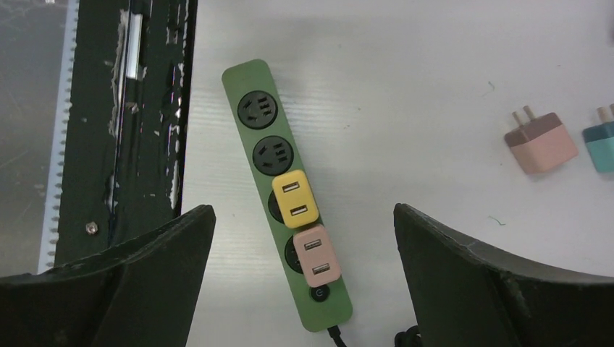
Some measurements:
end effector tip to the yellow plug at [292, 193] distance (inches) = 3.1
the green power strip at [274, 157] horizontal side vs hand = left
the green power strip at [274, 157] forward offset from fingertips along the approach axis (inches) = 4.2
